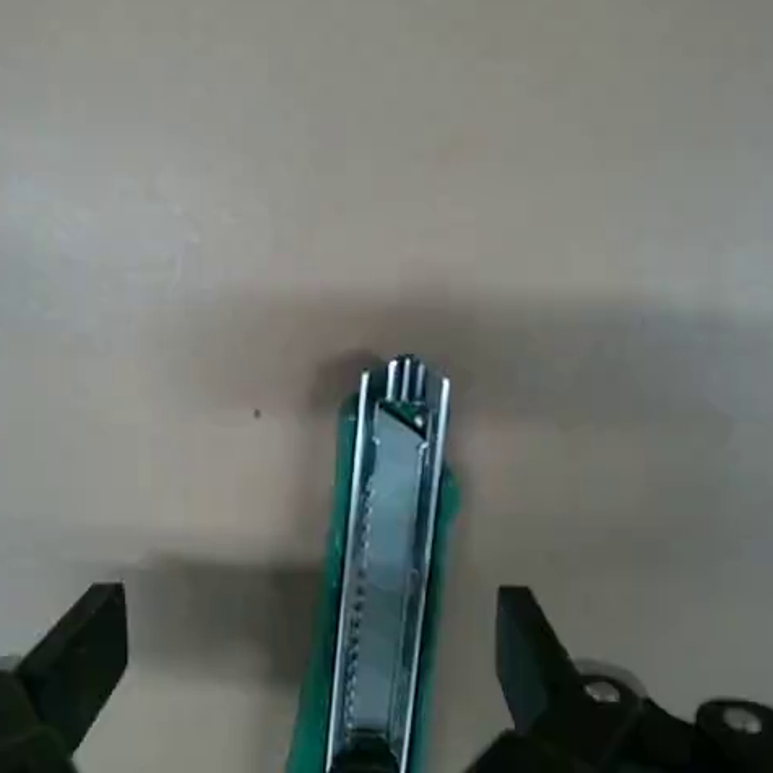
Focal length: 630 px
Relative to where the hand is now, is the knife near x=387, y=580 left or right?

right

